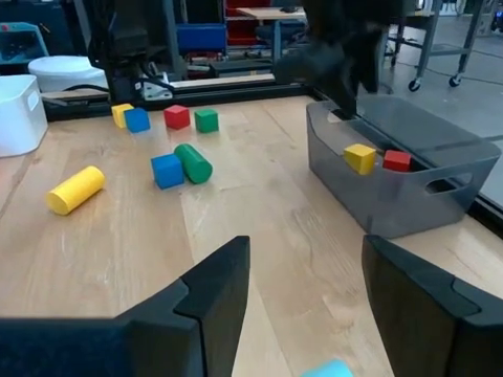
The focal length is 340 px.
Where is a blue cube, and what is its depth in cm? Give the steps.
Position in the image: (166, 163)
Opposite edges: (163, 155), (171, 186)
Size in pixels = √((171 - 163)² + (186 - 155)²) = 32 px
Actual size ≈ 4.0 cm
Distance from the camera = focal length · actual size / size in pixels = 340 · 4.0 / 32 = 42.5 cm
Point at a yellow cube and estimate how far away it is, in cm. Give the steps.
Position in the image: (359, 153)
Opposite edges: (344, 153), (374, 164)
Size in pixels = √((374 - 344)² + (164 - 153)²) = 32 px
Actual size ≈ 4.2 cm
Distance from the camera = focal length · actual size / size in pixels = 340 · 4.2 / 32 = 44.6 cm
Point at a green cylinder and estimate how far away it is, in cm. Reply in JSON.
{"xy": [196, 167], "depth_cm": 41.5}
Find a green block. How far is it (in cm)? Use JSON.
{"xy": [205, 115], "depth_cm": 54.8}
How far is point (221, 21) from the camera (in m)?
3.638
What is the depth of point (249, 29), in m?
3.761
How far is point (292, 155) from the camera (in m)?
0.498
